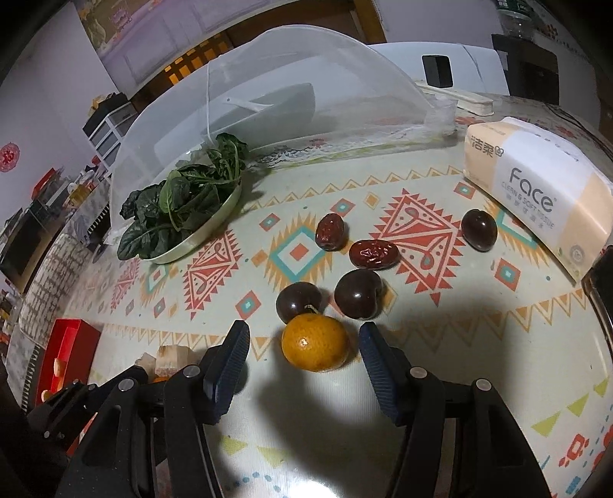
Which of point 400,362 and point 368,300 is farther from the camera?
point 368,300

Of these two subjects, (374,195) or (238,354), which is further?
(374,195)

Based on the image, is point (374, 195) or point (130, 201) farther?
point (130, 201)

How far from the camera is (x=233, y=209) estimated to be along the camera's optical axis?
26.4 cm

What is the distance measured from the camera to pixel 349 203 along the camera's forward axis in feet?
0.65

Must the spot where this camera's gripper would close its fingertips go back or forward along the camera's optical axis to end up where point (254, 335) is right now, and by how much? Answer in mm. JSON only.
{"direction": "forward", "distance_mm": 21}

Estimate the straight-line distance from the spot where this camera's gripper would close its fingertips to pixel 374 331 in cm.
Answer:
4.2

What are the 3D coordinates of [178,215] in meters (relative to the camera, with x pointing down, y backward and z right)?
(-0.053, -0.221, -0.132)

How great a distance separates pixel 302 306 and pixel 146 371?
0.409 ft

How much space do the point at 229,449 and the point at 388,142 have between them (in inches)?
11.97

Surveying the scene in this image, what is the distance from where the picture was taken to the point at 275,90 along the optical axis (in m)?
0.26

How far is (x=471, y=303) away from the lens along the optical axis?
111 mm

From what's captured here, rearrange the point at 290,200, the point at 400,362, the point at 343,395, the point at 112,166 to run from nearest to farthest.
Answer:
the point at 400,362
the point at 343,395
the point at 290,200
the point at 112,166

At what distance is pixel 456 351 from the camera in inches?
3.92

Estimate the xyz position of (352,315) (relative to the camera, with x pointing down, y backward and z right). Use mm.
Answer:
(27, -125, 27)

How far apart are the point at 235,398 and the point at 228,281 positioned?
0.10 m

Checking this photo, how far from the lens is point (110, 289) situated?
283 millimetres

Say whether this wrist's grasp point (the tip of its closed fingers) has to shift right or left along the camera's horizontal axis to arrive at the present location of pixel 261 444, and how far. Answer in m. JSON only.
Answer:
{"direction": "left", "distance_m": 0.025}

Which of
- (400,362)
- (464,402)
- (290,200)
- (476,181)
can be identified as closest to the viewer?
(464,402)

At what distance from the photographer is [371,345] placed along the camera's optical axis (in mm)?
97

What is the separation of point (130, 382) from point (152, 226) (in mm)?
221

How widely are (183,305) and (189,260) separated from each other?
0.06 m

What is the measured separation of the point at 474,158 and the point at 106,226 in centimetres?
177.8

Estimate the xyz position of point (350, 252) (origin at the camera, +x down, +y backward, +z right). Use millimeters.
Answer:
(-8, -149, 31)

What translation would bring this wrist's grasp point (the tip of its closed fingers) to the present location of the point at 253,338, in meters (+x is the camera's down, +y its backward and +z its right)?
(0.013, -0.021, -0.034)

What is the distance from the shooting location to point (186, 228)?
21.5cm

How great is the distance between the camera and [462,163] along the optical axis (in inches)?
7.18
